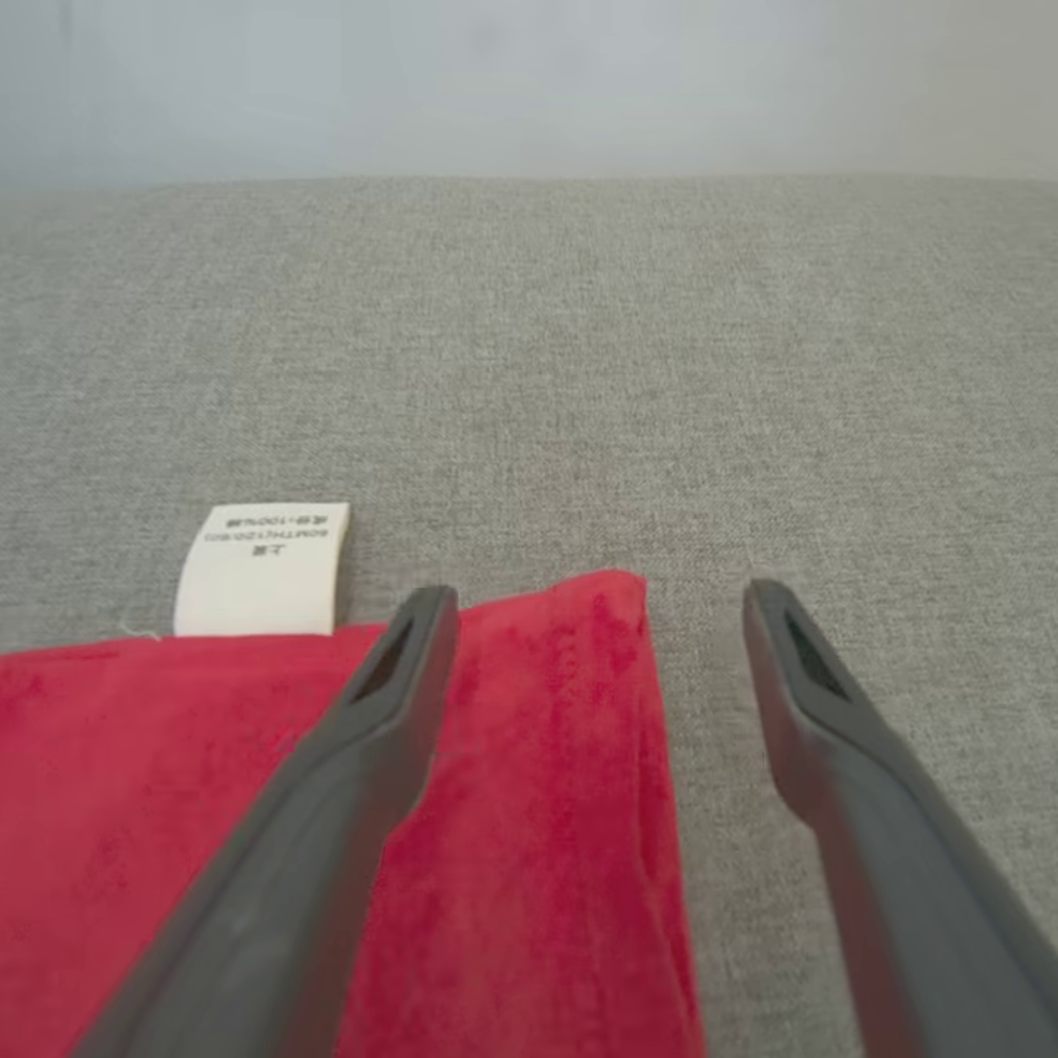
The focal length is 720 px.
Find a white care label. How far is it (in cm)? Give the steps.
Position in the image: (266, 545)
Opposite edges: (182, 569), (337, 569)
Apparent size = 337 - 182 = 155 px
Actual size ≈ 2.9 cm
Distance = focal length × actual size / apparent size = 720 × 2.9 / 155 = 13.5 cm
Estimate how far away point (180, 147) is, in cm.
35.0
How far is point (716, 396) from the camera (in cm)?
18.0
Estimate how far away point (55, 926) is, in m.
0.100
